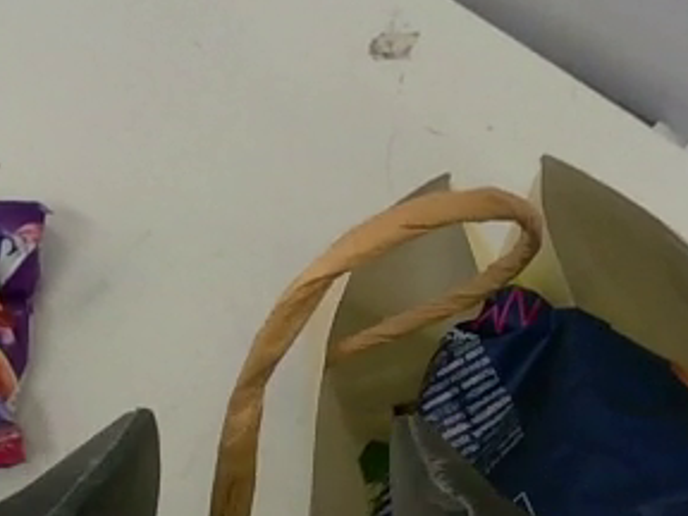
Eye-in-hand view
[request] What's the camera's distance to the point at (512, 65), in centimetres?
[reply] 57.2 cm
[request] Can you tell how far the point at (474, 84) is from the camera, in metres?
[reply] 0.568 m
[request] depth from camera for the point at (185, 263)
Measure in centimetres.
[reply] 52.4 cm
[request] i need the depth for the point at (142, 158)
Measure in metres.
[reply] 0.563 m
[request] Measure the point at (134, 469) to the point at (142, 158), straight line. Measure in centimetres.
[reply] 44.9 cm
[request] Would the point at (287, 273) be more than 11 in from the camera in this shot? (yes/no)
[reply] Yes
